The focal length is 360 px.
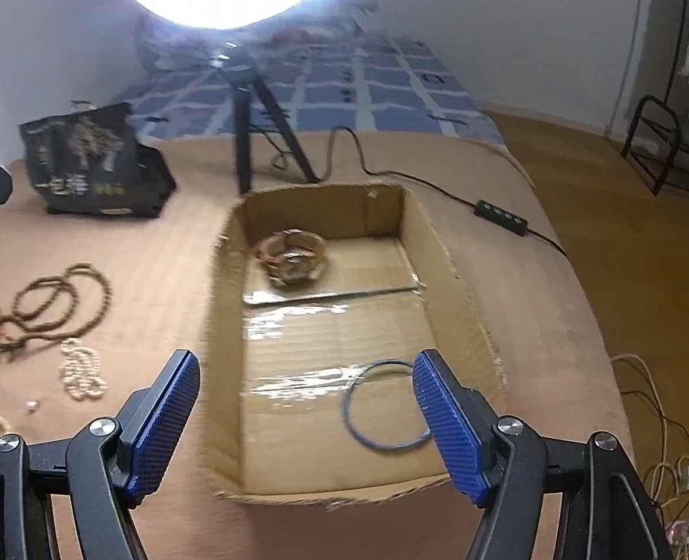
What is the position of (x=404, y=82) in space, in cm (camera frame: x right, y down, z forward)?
(16.2, -49.2, 79.9)

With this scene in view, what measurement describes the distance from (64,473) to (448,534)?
0.229 m

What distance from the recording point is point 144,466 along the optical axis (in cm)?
6.1

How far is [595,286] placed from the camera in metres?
0.792

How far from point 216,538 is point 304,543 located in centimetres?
5.7

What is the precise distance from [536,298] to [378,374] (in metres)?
0.189

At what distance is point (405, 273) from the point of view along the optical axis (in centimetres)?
33.2

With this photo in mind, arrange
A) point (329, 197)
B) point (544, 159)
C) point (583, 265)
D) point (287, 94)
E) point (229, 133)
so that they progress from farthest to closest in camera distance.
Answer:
1. point (544, 159)
2. point (583, 265)
3. point (287, 94)
4. point (229, 133)
5. point (329, 197)

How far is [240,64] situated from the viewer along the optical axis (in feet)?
1.002

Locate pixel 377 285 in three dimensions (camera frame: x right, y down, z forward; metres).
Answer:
(0.030, 0.005, 0.324)

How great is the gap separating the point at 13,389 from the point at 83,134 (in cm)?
30.6

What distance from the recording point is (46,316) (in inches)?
11.15

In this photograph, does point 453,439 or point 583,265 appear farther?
point 583,265

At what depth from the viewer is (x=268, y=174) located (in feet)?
1.509

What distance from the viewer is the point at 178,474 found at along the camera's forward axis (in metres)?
0.207

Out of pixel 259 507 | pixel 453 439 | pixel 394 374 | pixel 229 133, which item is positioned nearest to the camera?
pixel 453 439

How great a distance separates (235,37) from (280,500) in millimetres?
391

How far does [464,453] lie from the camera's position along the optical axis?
72 mm

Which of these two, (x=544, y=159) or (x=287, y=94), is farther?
(x=544, y=159)

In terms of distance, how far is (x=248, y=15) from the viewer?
256mm

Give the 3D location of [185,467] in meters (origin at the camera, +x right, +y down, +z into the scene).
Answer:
(-0.108, 0.135, 0.211)

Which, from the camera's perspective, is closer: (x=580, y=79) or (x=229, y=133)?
(x=229, y=133)

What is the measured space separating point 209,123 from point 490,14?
1.379 metres
